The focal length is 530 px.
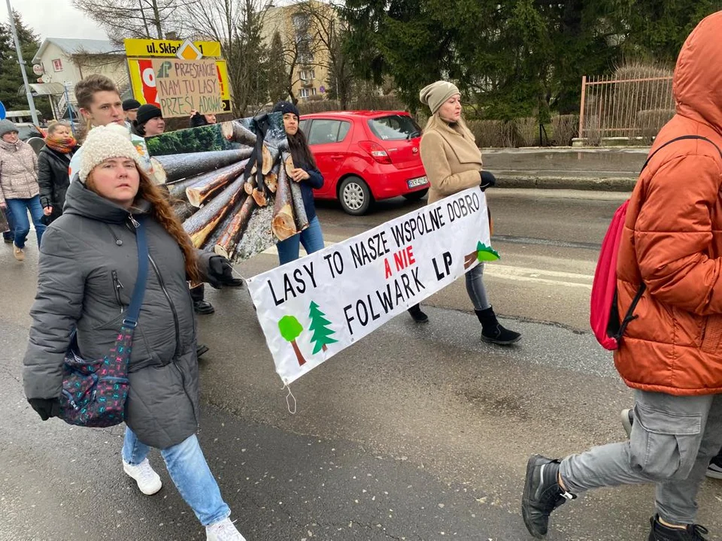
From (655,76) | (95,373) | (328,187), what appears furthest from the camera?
(655,76)

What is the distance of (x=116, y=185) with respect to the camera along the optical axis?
2018mm

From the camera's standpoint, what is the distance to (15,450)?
10.4 feet

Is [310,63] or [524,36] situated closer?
[524,36]

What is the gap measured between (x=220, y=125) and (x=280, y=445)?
2354 millimetres

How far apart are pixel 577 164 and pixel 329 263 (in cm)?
974

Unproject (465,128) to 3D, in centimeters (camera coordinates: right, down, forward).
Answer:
(75, -102, 385)

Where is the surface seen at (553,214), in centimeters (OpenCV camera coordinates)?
(285, -83, 791)

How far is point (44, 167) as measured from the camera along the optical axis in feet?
17.6

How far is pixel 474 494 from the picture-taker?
8.09 feet

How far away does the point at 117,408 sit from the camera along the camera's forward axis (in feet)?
6.52

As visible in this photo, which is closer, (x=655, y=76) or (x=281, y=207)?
(x=281, y=207)

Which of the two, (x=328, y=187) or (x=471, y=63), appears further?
(x=471, y=63)

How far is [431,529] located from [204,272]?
146 cm

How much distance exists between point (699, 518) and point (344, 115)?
797 centimetres

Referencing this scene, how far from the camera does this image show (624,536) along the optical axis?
2.15m

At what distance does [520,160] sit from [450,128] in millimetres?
9455

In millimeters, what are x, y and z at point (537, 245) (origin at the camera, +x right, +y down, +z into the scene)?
(2107, -301, 6371)

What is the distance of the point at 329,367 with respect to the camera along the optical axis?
12.6 feet

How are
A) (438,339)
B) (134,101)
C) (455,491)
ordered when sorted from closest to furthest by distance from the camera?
(455,491) < (438,339) < (134,101)

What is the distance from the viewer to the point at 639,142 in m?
13.0

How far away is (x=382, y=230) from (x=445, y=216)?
63cm

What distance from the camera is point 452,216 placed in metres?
3.79
